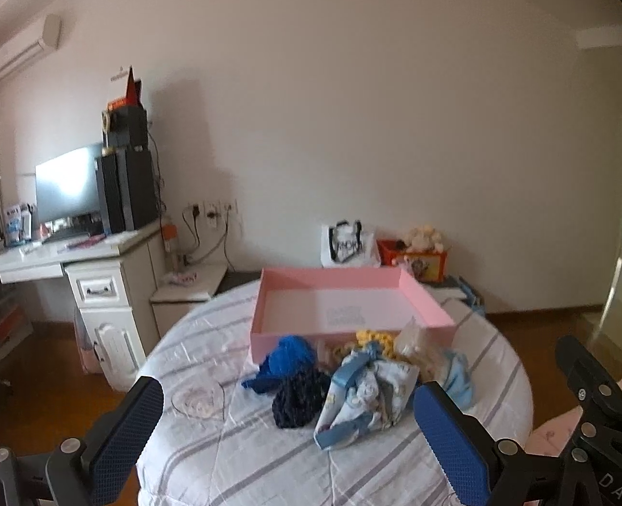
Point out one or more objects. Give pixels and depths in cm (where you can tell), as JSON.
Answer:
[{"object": "striped white quilted tablecloth", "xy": [286, 480], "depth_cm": 20.4}, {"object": "shallow pink rectangular cardboard tray", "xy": [349, 330]}]

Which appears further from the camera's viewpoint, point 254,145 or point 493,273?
point 493,273

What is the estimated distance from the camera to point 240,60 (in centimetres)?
146.8

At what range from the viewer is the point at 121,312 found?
1204 mm

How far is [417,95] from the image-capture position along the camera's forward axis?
1.622 m

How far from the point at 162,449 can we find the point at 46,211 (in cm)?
200.0

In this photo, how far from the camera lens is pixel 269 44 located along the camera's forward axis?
145.7 centimetres

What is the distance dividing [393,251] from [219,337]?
1.318m

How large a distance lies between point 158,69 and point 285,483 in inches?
78.52

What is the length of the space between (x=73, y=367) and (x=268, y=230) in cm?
153.1

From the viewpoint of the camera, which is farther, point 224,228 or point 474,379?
point 224,228

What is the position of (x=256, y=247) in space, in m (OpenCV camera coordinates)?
(-0.321, -0.035, 1.779)

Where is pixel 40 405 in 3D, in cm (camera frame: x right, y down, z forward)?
(-151.2, 77.7, 101.4)

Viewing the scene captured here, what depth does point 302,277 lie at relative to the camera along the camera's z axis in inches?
22.95

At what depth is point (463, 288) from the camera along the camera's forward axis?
64.36 inches

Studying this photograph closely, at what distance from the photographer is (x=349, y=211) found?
70.34 inches

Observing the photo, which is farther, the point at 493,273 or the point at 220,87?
the point at 493,273

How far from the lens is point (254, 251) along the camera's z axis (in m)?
1.783
